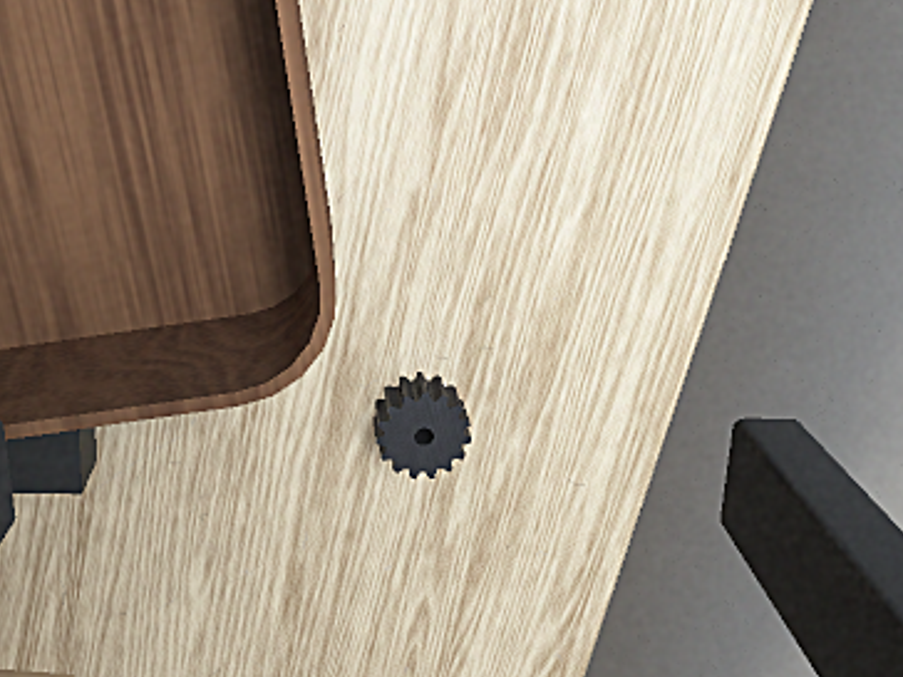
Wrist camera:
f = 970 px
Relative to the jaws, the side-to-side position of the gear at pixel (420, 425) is 2 centimetres to the right.
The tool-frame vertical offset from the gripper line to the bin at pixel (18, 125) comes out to 1 centimetre up.
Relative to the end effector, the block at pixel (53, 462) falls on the left.
